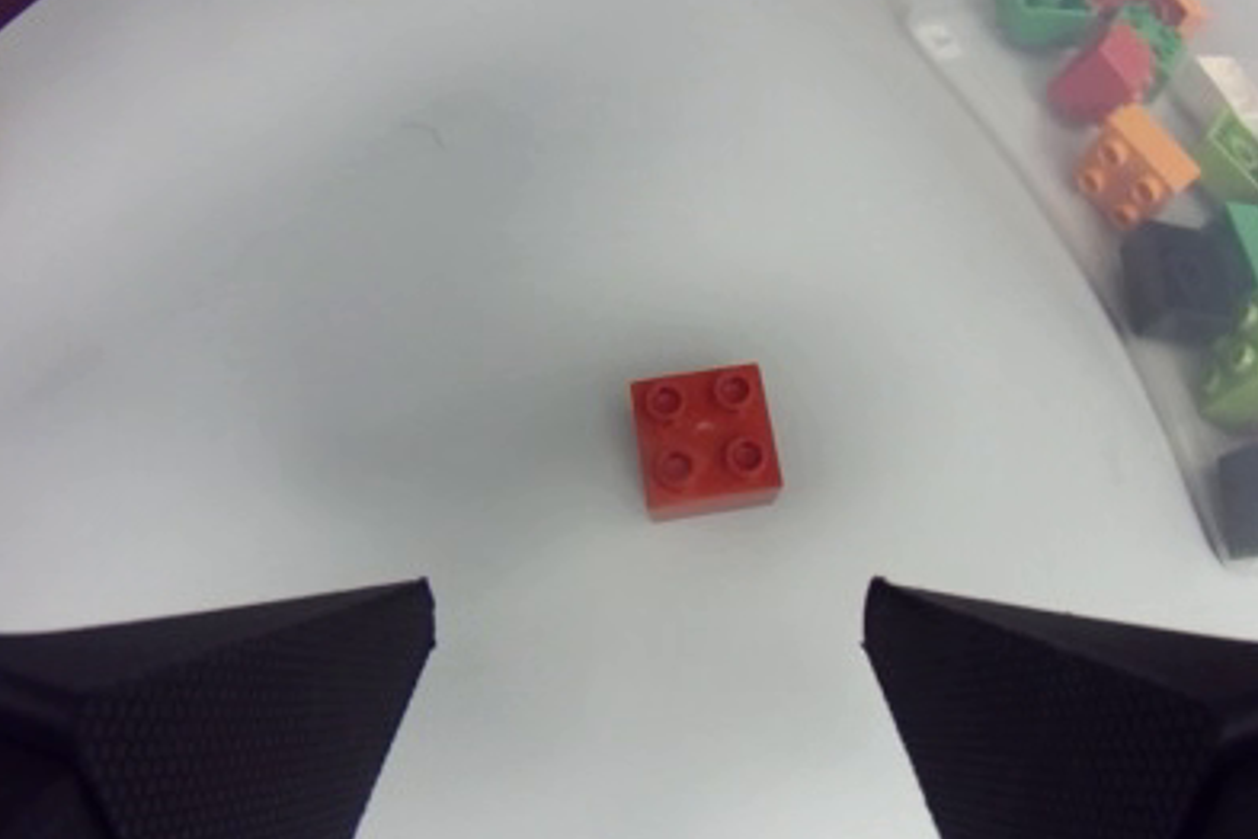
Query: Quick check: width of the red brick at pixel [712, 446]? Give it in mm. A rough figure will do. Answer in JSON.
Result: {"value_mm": 32}
